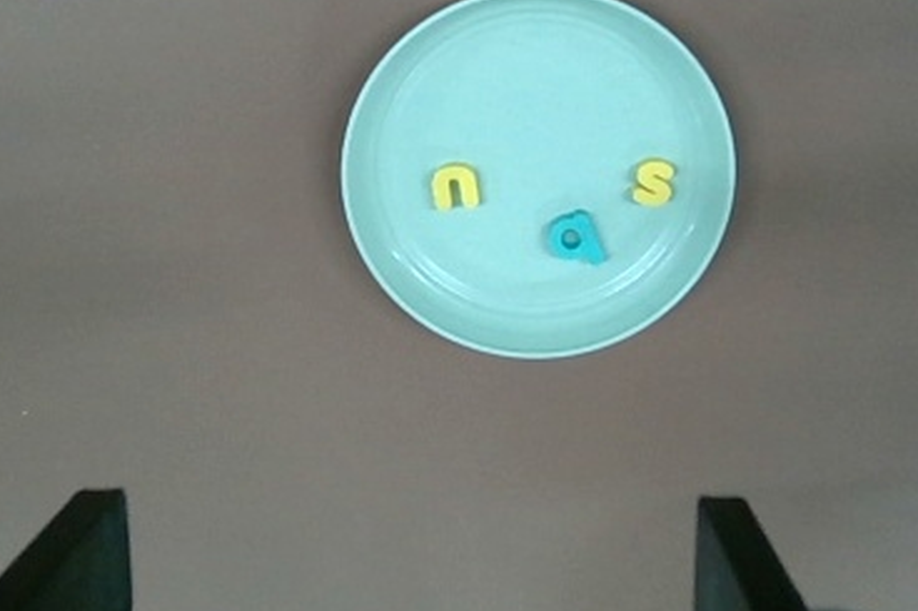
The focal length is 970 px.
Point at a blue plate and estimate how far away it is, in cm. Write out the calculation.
Position in the image: (520, 218)
Endpoints: (343, 172), (734, 172)
Size in the image = 734 - 343 = 391 px
Actual size ~ 19.8 cm
Depth = focal length * actual size / size in the image = 970 * 19.8 / 391 = 49.1 cm
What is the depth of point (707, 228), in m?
0.50
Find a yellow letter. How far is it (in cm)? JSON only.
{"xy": [654, 175], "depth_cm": 50.2}
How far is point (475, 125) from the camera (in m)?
0.50
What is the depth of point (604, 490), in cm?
57.1
